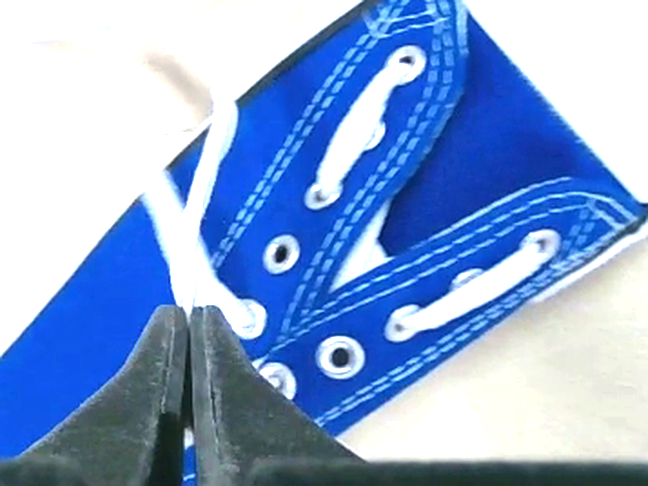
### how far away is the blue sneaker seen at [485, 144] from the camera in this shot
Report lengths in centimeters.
18.1 centimeters.

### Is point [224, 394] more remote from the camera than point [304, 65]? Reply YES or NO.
NO.

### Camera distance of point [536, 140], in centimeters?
18.0 centimeters.

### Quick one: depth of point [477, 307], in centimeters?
18.2 centimeters.

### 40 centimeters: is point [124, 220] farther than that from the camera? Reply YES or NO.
NO.

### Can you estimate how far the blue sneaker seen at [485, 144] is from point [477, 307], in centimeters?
3.6 centimeters.

